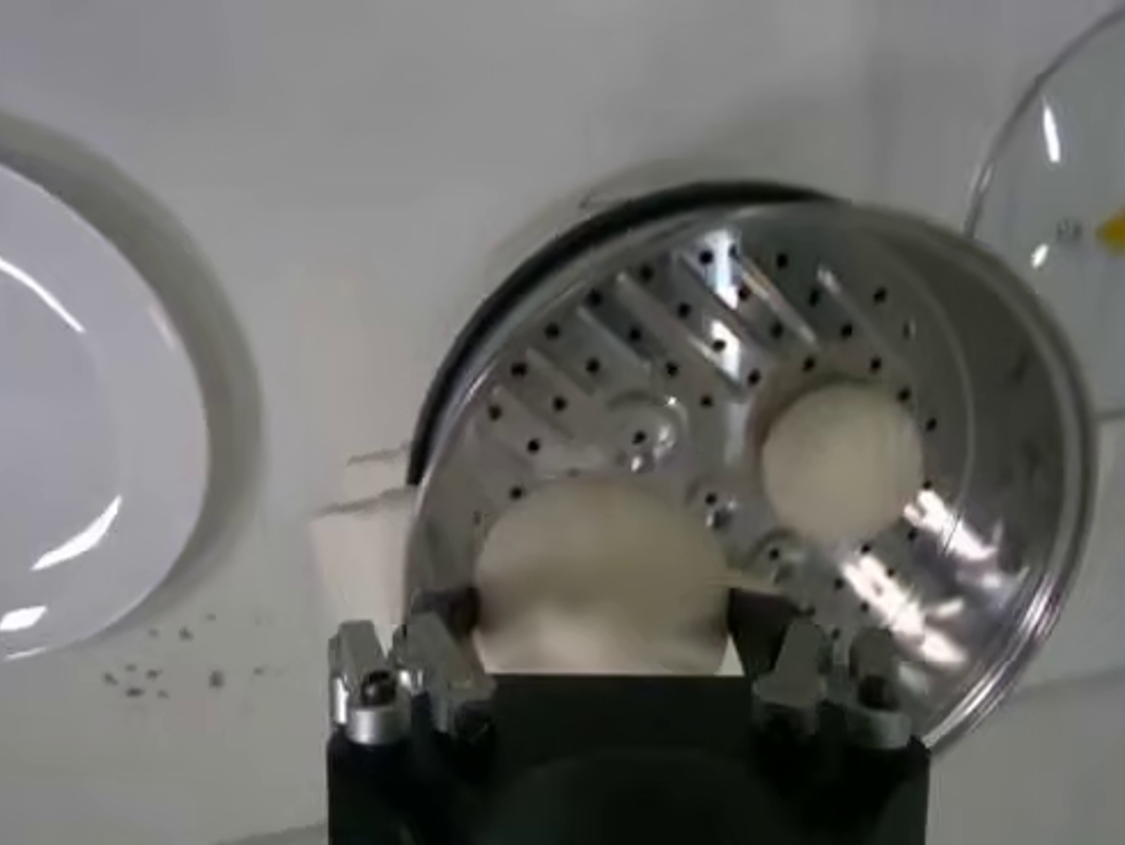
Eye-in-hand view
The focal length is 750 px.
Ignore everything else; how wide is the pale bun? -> 7.2 centimeters
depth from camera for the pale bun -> 33.6 centimeters
